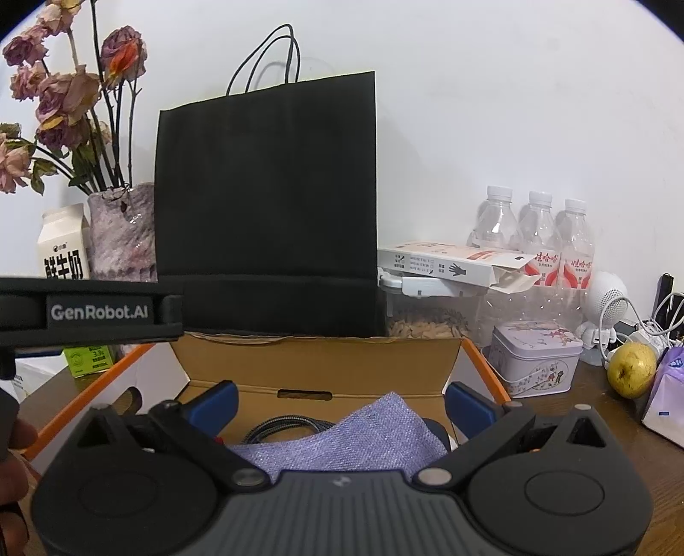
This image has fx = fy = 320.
Query: Pick the farther one: the spot at pixel (368, 242) or the spot at pixel (497, 219).
Result: Of the spot at pixel (368, 242) and the spot at pixel (497, 219), the one with the larger depth is the spot at pixel (497, 219).
Query: From the camera's point of view, is the spot at pixel (517, 223) or the spot at pixel (213, 256) farther away?
Result: Comparing how far the spot at pixel (213, 256) and the spot at pixel (517, 223) are from the camera, the farther is the spot at pixel (517, 223).
Query: Work out how far the spot at pixel (147, 91) is from the spot at pixel (497, 219).
Result: The actual distance between the spot at pixel (147, 91) and the spot at pixel (497, 219) is close to 55.0 centimetres.
